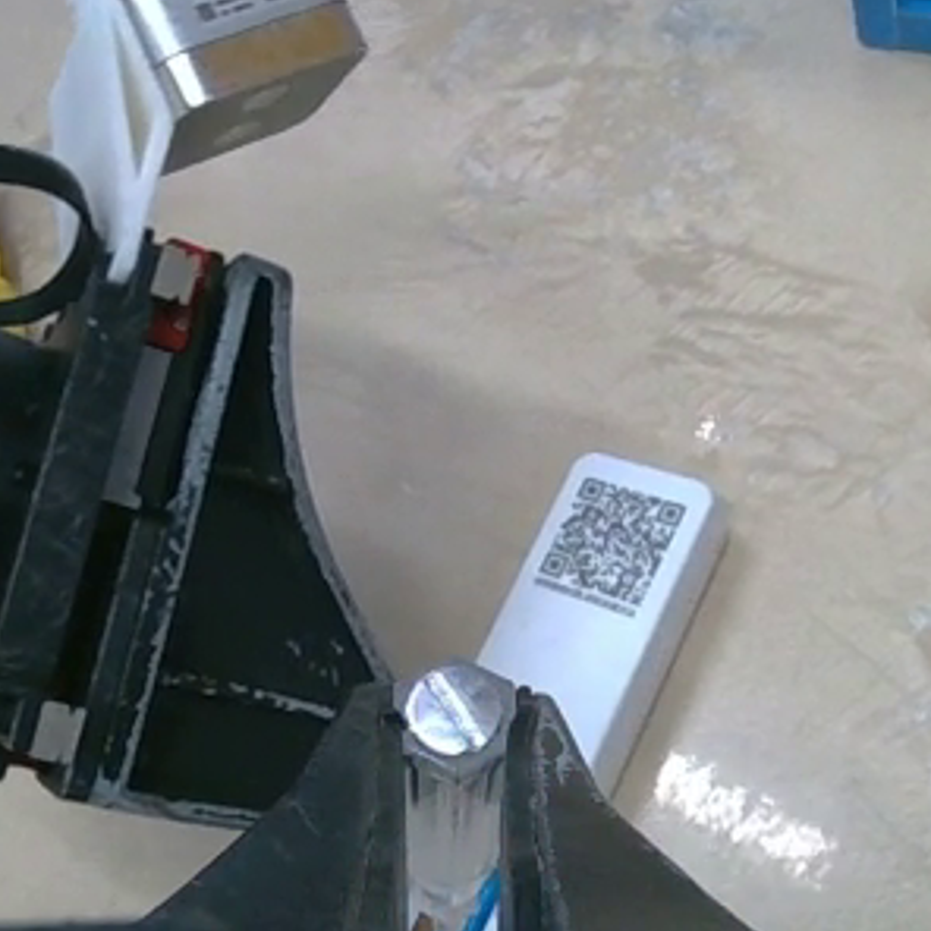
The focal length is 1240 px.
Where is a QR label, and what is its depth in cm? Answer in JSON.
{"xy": [614, 539], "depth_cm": 27.2}
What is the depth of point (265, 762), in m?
0.23
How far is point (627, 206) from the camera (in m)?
0.34
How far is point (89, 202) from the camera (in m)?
0.21
